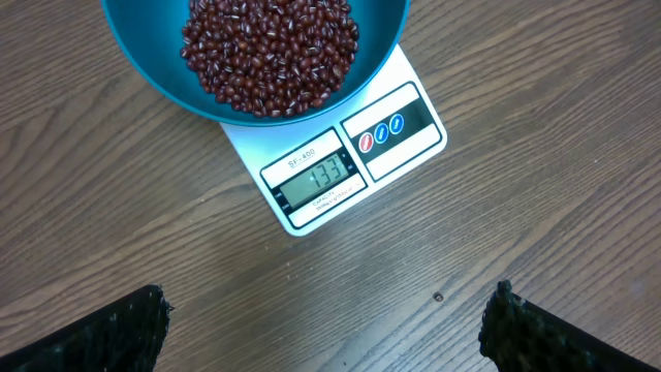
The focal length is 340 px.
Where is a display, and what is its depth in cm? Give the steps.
Position in the image: (328, 172)
Endpoints: (286, 198), (343, 164)
Size in the image = sqrt((343 - 286)**2 + (198 - 164)**2) = 66 px
Physical size ~ 5.2 cm
Depth = focal length * physical size / size in the image = 340 * 5.2 / 66 = 26.8 cm
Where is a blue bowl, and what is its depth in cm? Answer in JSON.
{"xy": [148, 21], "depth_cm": 20.6}
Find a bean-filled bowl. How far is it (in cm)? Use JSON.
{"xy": [260, 62], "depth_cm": 21.9}
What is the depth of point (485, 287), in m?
0.291
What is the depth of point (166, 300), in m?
0.273
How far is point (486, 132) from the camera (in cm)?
29.3
